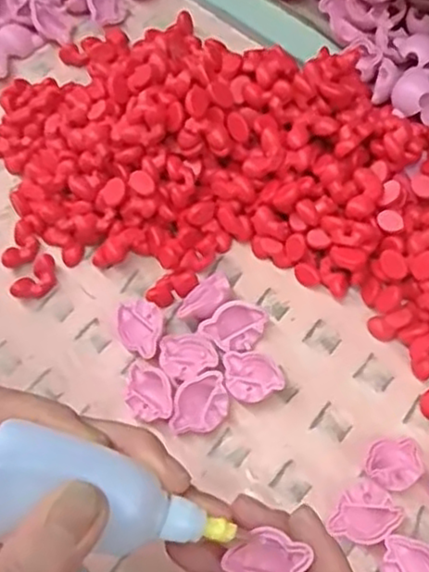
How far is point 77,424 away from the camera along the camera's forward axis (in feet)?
0.817

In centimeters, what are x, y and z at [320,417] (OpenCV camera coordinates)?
(5.8, 7.2, 35.4)

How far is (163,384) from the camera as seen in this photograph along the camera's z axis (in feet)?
1.206

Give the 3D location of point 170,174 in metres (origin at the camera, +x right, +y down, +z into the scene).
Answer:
(-0.024, -0.066, 0.403)

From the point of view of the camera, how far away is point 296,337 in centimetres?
38.0

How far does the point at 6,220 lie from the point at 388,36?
0.277 metres

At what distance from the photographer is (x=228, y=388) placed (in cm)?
35.8

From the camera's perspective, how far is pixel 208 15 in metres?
0.515

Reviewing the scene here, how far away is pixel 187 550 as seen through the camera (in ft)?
0.917

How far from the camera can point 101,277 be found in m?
0.422

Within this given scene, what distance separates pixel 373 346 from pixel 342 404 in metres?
0.038

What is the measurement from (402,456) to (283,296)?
0.385 feet

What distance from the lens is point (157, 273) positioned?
41.4cm

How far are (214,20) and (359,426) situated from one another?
13.16 inches

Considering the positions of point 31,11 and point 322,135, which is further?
point 31,11

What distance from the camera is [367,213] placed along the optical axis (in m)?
0.374

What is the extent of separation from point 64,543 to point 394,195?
9.90 inches

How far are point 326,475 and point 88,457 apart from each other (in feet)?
0.494

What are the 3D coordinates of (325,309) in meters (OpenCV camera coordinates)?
(0.066, 0.014, 0.382)
